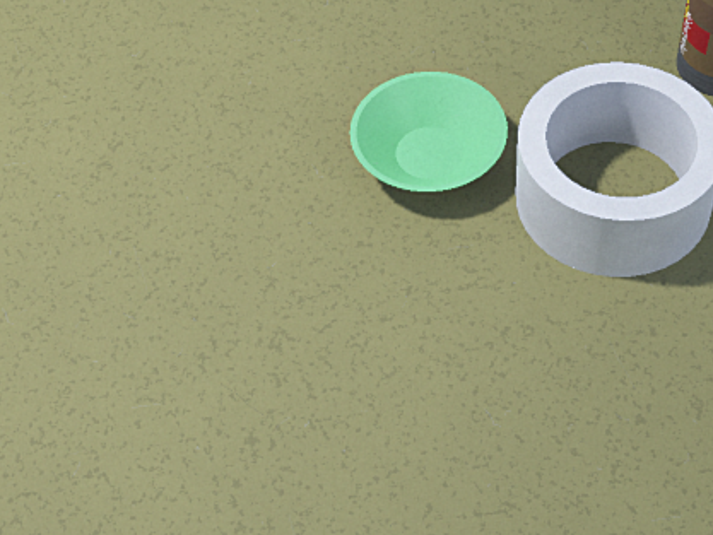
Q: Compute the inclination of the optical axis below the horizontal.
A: 55 degrees
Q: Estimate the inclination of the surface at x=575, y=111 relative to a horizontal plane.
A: 90 degrees
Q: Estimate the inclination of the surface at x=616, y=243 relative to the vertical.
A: 0 degrees
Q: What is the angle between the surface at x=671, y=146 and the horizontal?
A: 90 degrees
